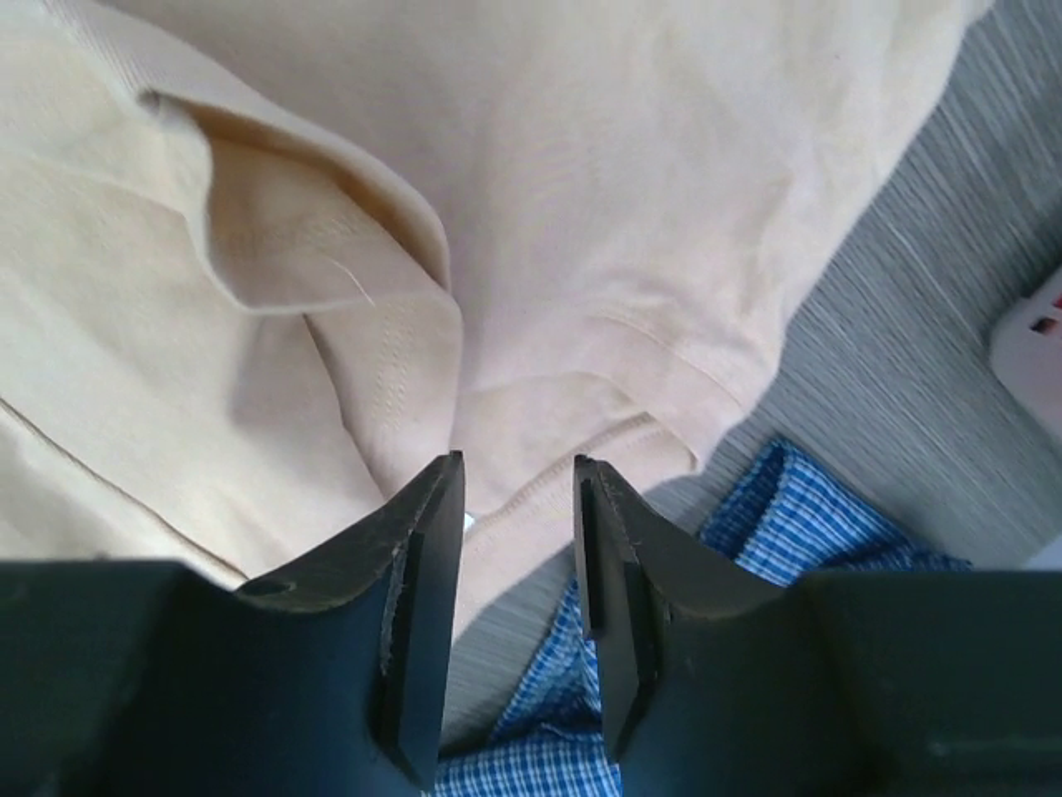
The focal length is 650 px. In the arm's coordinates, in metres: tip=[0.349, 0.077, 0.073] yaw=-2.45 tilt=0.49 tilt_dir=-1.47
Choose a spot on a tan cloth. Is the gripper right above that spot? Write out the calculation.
Tan cloth: pixel (238, 357)
Where the gripper would land: (470, 373)
Gap right in the picture ≈ -0.060 m
Gap up in the picture ≈ 0.023 m
Picture right, in the arm's axes = (cos(yaw), sin(yaw)) = (cos(-2.45), sin(-2.45)) = (-0.770, -0.638)
Picture up, in the arm's axes = (-sin(yaw), cos(yaw)) = (0.638, -0.770)
Move = gap right × picture right + gap up × picture up = -0.060 × (-0.770, -0.638) + 0.023 × (0.638, -0.770) = (0.061, 0.021) m
New position = tip + move = (0.349, 0.077) + (0.061, 0.021) = (0.410, 0.098) m
Length of the move = √(0.061² + 0.021²) = 0.065 m
Lined up (within 0.02 m)? 0.065 ≥ 0.02, so no
